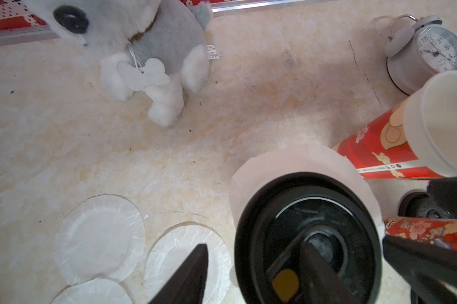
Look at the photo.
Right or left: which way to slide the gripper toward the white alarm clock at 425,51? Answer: Looks like right.
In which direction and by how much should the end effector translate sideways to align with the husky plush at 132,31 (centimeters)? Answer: 11.3 cm left.
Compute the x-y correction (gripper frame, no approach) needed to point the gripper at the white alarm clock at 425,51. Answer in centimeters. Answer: Move the gripper 30.7 cm right and 10.0 cm up.
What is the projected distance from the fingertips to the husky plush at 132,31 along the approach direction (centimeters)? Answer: 13.5 cm or so.
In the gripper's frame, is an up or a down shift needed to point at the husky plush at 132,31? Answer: For pointing at the husky plush at 132,31, the required vertical shift in gripper coordinates is up.
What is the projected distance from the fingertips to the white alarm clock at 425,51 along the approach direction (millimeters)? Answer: Around 291 mm forward.
